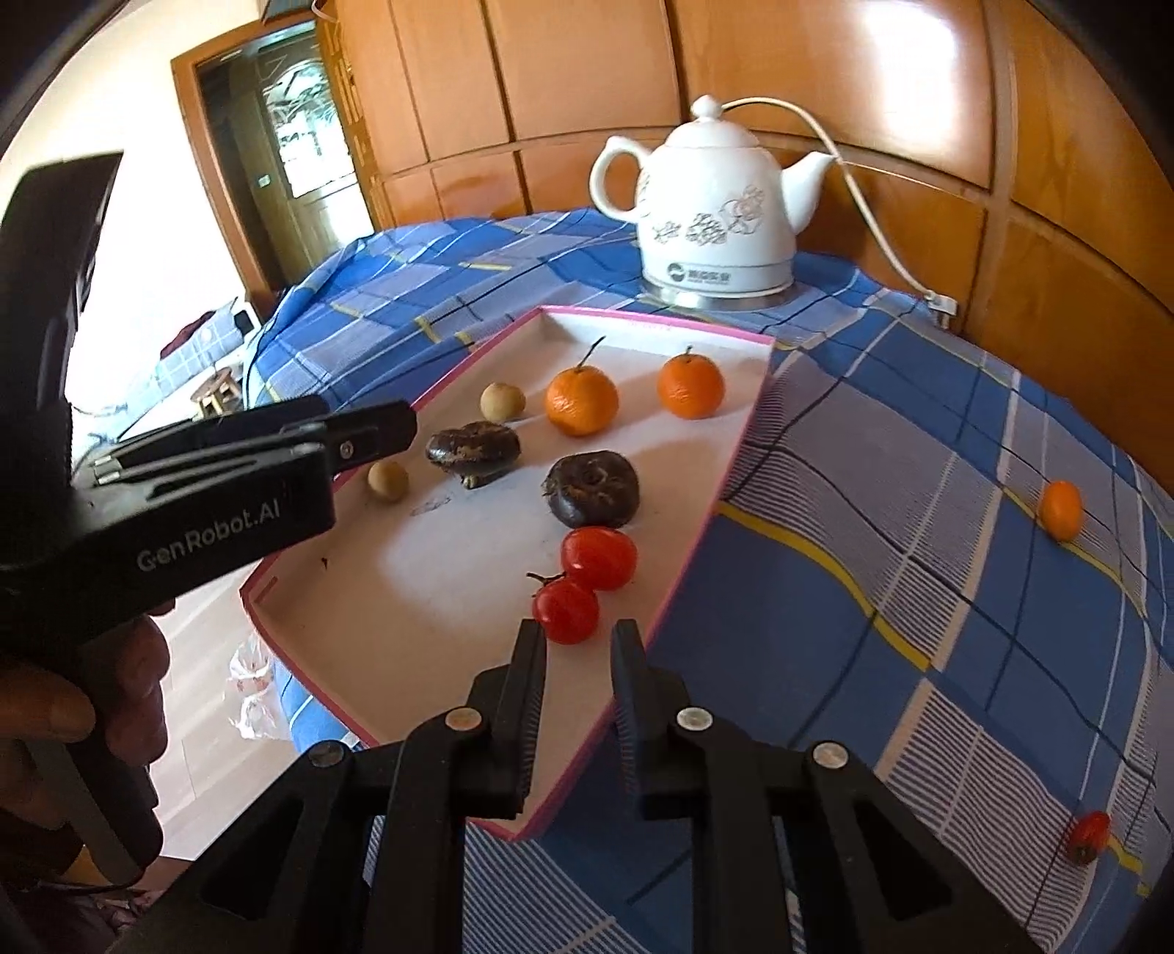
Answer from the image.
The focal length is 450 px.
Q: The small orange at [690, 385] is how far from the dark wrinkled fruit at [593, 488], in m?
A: Approximately 0.090 m.
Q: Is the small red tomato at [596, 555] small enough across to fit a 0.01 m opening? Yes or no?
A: No.
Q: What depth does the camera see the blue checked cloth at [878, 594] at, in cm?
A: Approximately 16.8 cm.
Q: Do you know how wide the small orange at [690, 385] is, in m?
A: Approximately 0.038 m.
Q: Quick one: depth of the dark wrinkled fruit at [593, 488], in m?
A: Approximately 0.197 m.
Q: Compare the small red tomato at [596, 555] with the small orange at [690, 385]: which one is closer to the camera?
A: The small red tomato.
